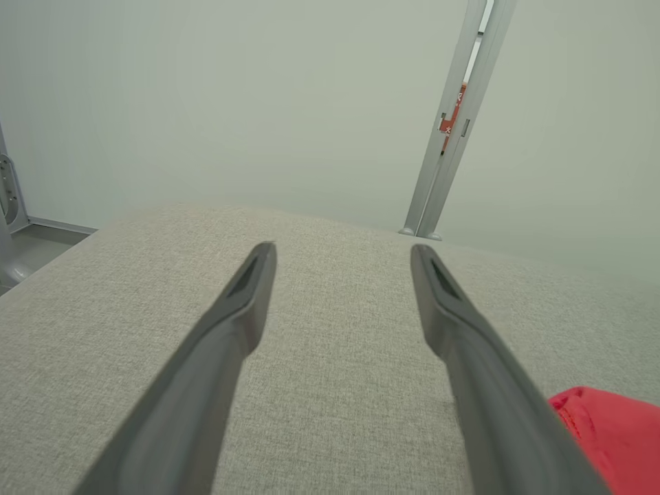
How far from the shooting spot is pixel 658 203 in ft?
2.313

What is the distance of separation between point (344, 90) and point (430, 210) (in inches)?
12.77

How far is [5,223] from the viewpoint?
0.637m

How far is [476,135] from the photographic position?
2.240 feet

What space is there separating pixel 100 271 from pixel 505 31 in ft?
2.406

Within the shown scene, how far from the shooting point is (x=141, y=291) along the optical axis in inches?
11.71

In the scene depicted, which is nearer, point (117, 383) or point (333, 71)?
point (117, 383)

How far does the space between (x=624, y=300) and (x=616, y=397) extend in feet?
0.898

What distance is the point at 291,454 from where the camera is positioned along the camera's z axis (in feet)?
0.655

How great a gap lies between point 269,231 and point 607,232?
30.92 inches

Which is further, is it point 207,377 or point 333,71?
point 333,71

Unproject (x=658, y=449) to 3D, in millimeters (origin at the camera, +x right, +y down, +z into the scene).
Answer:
(197, 121, 192)

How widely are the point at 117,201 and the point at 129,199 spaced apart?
0.117 ft

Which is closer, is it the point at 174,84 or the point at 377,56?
the point at 377,56

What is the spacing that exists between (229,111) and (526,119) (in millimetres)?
611

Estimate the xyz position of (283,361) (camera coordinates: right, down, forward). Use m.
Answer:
(-0.034, 0.084, 0.252)

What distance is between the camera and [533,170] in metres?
0.703

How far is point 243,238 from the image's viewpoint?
1.293ft

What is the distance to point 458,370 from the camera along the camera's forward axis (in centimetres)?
7.4

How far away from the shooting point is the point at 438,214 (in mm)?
776

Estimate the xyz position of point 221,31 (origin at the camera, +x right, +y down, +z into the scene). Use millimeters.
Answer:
(-211, -421, 635)

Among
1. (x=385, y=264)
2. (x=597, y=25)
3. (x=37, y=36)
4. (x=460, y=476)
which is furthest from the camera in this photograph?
(x=37, y=36)

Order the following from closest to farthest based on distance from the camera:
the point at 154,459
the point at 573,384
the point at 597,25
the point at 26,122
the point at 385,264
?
the point at 154,459
the point at 573,384
the point at 385,264
the point at 597,25
the point at 26,122
